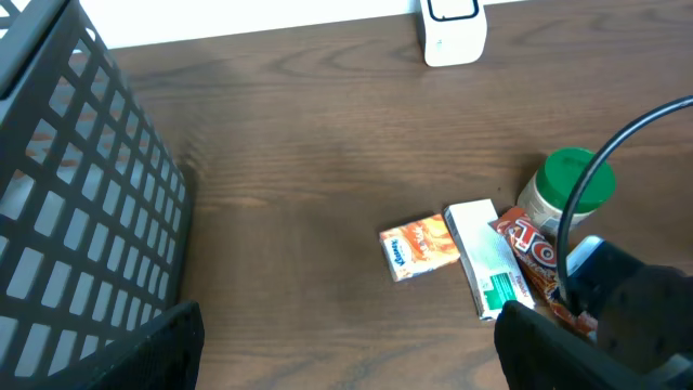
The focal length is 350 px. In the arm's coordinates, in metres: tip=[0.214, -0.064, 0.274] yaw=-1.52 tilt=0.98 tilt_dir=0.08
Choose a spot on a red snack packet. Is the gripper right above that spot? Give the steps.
Red snack packet: at (535, 254)
Going straight down, the gripper lands at: (359, 377)
Gap right in the picture ≈ 0.182 m
Gap up in the picture ≈ 0.111 m
Picture right, in the arm's axes = (cos(yaw), sin(yaw)) = (cos(-1.52), sin(-1.52)) = (0.051, -0.999)
Picture up, in the arm's axes = (-sin(yaw), cos(yaw)) = (0.999, 0.051)
Move = gap right * picture right + gap up * picture up = 0.182 * (0.051, -0.999) + 0.111 * (0.999, 0.051) = (0.120, -0.176) m
Goal = tip + move = (0.214, -0.064) + (0.120, -0.176) = (0.334, -0.240) m
Length of the move = sqrt(0.120^2 + (-0.176)^2) = 0.213 m
Lined up (within 0.02 m)? 0.213 >= 0.02, so no
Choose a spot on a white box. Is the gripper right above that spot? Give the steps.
White box: at (489, 263)
Going straight down, the gripper lands at: (359, 377)
Gap right in the picture ≈ 0.139 m
Gap up in the picture ≈ 0.105 m
Picture right, in the arm's axes = (cos(yaw), sin(yaw)) = (cos(-1.52), sin(-1.52)) = (0.051, -0.999)
Picture up, in the arm's axes = (-sin(yaw), cos(yaw)) = (0.999, 0.051)
Move = gap right * picture right + gap up * picture up = 0.139 * (0.051, -0.999) + 0.105 * (0.999, 0.051) = (0.112, -0.134) m
Goal = tip + move = (0.214, -0.064) + (0.112, -0.134) = (0.326, -0.198) m
Length of the move = sqrt(0.112^2 + (-0.134)^2) = 0.175 m
Lined up (within 0.02 m)? 0.175 >= 0.02, so no
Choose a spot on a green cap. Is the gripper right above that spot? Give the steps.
Green cap: at (561, 169)
Going straight down, the gripper lands at: (359, 377)
Gap right in the picture ≈ 0.204 m
Gap up in the picture ≈ 0.181 m
Picture right, in the arm's axes = (cos(yaw), sin(yaw)) = (cos(-1.52), sin(-1.52)) = (0.051, -0.999)
Picture up, in the arm's axes = (-sin(yaw), cos(yaw)) = (0.999, 0.051)
Move = gap right * picture right + gap up * picture up = 0.204 * (0.051, -0.999) + 0.181 * (0.999, 0.051) = (0.191, -0.195) m
Goal = tip + move = (0.214, -0.064) + (0.191, -0.195) = (0.405, -0.259) m
Length of the move = sqrt(0.191^2 + (-0.195)^2) = 0.273 m
Lined up (within 0.02 m)? 0.273 >= 0.02, so no
